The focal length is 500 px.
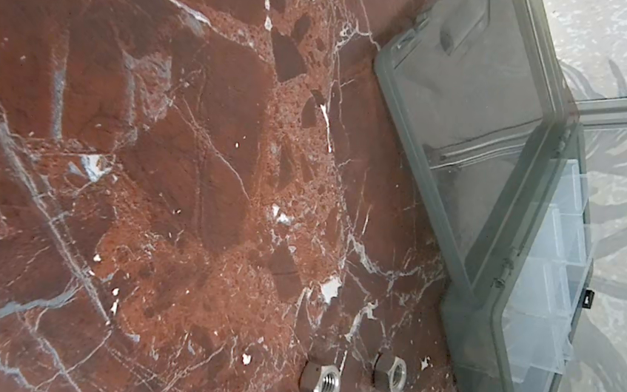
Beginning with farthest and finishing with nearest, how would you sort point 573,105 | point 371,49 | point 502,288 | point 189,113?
1. point 573,105
2. point 502,288
3. point 371,49
4. point 189,113

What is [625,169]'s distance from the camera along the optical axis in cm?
84.2

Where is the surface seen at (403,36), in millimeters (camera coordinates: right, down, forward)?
(58, -101, 362)

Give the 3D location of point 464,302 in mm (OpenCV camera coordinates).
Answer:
(117, 81, 431)

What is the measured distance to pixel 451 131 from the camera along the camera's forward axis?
1.471 feet

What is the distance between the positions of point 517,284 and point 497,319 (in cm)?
4.3

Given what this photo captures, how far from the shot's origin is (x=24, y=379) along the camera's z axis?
6.28 inches

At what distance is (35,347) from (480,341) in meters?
0.366

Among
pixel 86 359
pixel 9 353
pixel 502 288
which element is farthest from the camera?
pixel 502 288

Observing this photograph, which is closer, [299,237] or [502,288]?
[299,237]

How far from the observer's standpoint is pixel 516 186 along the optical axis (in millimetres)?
540

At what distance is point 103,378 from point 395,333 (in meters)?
0.252

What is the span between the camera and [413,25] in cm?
38.0

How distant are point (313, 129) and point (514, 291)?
24.1 centimetres

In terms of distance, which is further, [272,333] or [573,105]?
[573,105]

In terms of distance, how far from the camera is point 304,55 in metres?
0.287

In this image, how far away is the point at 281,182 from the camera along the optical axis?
274mm

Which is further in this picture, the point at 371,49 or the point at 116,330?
the point at 371,49

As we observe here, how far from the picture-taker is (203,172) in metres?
0.227

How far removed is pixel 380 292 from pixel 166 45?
0.761 feet

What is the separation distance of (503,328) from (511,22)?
0.300 meters

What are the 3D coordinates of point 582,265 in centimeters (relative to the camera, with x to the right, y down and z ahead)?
(28.3, 7.2, 60.3)

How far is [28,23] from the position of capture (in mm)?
158
